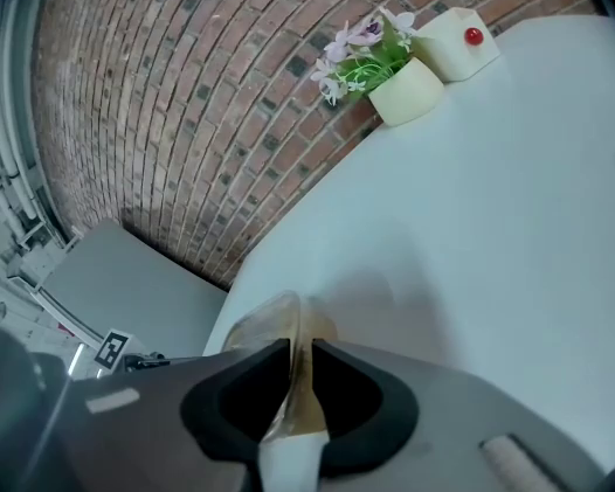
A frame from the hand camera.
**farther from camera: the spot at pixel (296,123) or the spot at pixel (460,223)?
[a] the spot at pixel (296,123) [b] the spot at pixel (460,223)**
a

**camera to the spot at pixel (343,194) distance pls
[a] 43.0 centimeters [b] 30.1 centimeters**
b

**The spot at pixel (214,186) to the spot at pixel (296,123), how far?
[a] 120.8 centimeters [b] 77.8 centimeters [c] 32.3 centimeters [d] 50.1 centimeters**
c

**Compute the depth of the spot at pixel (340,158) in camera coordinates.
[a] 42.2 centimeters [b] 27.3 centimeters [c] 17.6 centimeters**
a

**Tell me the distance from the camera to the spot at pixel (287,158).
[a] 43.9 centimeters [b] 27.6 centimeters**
a

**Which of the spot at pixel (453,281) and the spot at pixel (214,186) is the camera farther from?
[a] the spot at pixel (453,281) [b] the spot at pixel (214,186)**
b

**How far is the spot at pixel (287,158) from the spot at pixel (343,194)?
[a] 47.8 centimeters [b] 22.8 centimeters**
b

